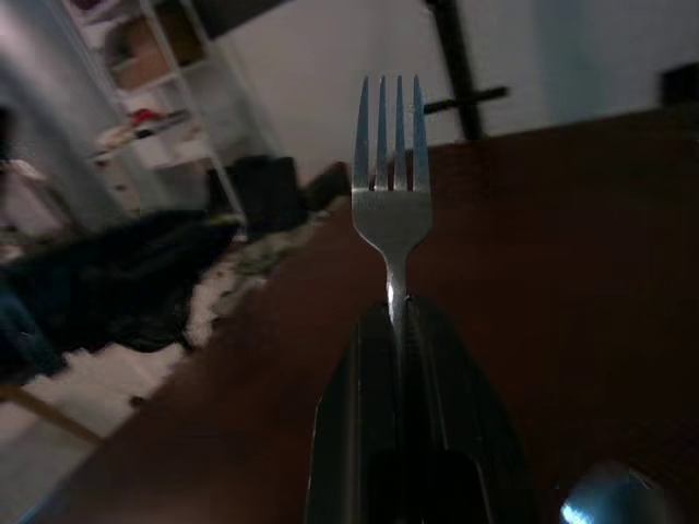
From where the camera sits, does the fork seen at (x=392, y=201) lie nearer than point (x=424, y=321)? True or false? False.
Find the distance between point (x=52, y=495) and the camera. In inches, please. About 13.2 in.
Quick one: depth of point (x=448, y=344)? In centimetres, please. About 8.5 cm.
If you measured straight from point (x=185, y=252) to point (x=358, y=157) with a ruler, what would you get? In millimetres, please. About 119 mm.
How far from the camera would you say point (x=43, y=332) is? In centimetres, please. About 18.5 cm.
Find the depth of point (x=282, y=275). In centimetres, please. About 48.0 cm.
